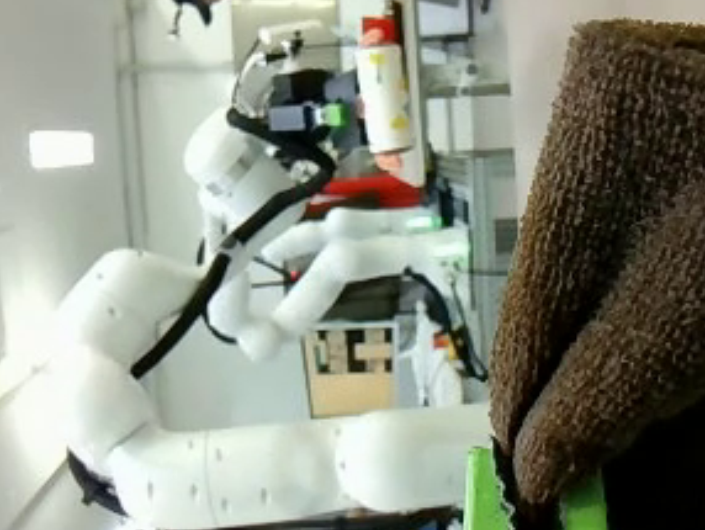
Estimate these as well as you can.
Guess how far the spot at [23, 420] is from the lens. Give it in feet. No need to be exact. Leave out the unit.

13

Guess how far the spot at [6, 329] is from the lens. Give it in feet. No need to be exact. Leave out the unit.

12

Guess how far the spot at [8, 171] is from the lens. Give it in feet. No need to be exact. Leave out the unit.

13

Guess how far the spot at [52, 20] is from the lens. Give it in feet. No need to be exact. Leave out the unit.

15

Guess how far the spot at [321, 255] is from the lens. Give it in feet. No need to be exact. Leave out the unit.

8

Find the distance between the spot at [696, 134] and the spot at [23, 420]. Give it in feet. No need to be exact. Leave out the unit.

13

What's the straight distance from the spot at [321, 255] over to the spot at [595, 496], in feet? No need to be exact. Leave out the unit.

7

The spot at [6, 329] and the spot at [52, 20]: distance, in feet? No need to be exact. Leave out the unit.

6

